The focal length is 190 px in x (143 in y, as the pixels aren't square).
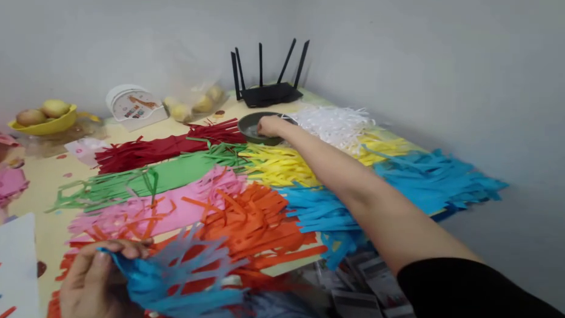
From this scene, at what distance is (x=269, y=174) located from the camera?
48.0 cm

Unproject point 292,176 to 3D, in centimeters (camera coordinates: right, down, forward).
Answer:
(2.0, 5.3, 48.3)

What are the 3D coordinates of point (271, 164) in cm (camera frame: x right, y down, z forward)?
(-2.7, 1.6, 48.1)

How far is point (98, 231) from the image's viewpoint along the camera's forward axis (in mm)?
300

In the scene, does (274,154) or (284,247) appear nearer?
(284,247)

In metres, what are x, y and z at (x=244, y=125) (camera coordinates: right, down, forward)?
(-0.122, -0.145, 0.619)

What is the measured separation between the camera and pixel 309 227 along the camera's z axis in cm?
40.6

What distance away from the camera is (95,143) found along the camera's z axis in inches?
18.89

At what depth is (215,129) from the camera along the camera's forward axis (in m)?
0.576

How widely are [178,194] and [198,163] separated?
4.86 inches

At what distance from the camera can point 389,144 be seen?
580mm

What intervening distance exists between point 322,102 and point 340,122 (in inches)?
8.94

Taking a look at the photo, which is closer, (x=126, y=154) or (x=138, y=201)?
(x=138, y=201)

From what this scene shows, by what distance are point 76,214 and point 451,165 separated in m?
0.888

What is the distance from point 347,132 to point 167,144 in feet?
1.695

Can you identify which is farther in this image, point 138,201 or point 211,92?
point 211,92

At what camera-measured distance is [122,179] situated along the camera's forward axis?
0.406 m

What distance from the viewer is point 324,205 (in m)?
0.443

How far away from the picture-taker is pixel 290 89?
2.643 ft

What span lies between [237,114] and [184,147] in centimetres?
26.7

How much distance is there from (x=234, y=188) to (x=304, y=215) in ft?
0.520

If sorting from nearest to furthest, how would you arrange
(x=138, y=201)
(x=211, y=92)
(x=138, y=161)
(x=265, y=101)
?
(x=138, y=201), (x=138, y=161), (x=211, y=92), (x=265, y=101)

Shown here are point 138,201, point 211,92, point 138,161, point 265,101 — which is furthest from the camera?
point 265,101
